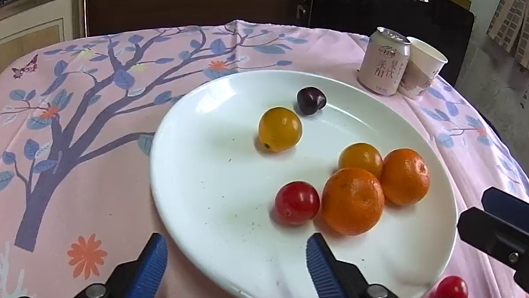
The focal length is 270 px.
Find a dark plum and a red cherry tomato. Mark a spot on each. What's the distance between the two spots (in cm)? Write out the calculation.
Dark plum: at (311, 99), depth ≈ 26.3 cm
Red cherry tomato: at (296, 202), depth ≈ 16.8 cm
Gap across the image ≈ 10.1 cm
Depth gap = 26.3 - 16.8 = 9.5 cm
Distance = sqrt(gap across the image^2 + depth gap^2) = sqrt(10.1^2 + 9.5^2) = 13.9 cm
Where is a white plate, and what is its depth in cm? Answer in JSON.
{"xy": [205, 216], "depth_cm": 18.1}
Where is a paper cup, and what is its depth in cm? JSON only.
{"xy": [422, 68], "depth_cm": 30.4}
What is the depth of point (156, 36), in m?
0.402
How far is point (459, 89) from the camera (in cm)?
111.6
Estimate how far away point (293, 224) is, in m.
0.185
